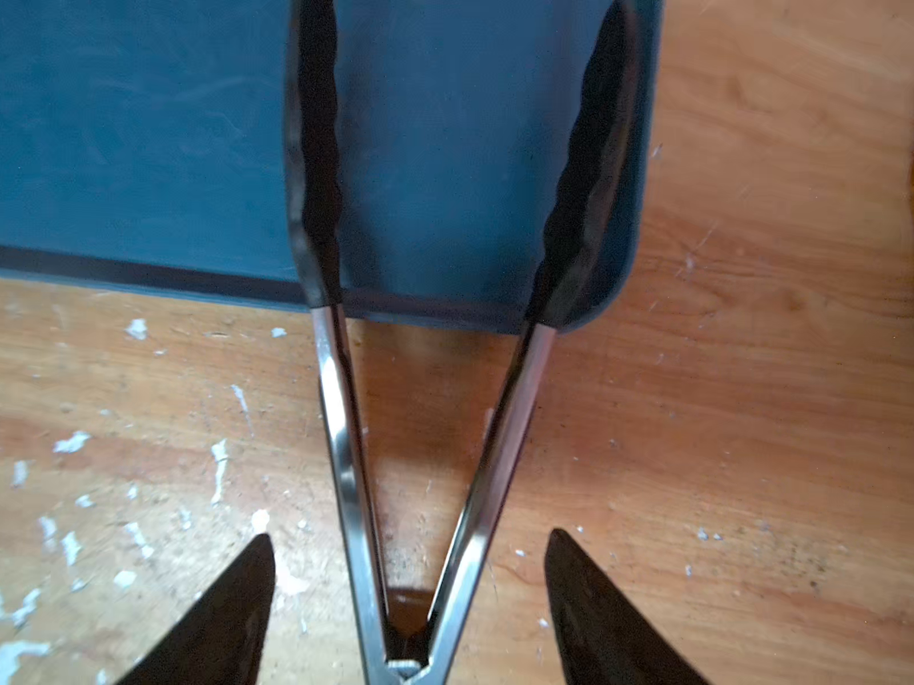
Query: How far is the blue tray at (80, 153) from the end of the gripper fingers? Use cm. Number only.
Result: 17
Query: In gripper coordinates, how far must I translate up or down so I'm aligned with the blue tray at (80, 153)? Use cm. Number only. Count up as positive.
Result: 8
